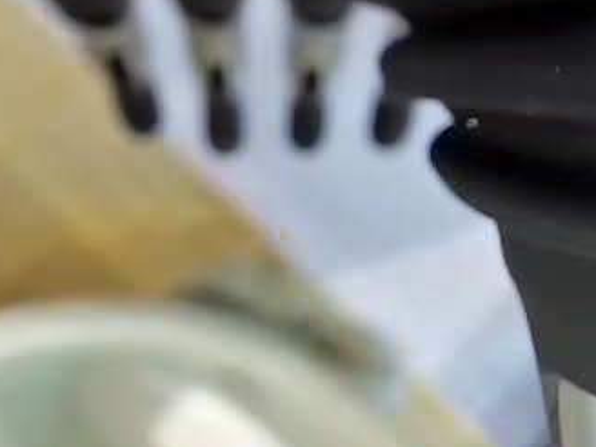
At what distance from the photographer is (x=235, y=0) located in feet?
0.335

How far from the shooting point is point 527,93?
0.221ft

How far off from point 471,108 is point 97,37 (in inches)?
3.26

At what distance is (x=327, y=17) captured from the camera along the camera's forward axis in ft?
0.394

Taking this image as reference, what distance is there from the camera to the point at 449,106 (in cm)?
7.9

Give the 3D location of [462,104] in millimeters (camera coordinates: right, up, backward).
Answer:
(22, 16, -76)

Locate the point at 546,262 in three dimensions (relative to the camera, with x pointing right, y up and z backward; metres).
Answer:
(0.041, -0.006, -0.094)

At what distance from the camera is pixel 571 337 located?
0.100 meters

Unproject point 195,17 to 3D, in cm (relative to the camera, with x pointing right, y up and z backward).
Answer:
(-2.0, 4.0, -11.1)

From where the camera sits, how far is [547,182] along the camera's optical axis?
0.259ft

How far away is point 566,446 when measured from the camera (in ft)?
0.381

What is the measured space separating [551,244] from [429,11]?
36 millimetres

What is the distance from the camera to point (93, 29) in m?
0.118

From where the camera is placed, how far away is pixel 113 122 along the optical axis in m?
0.297
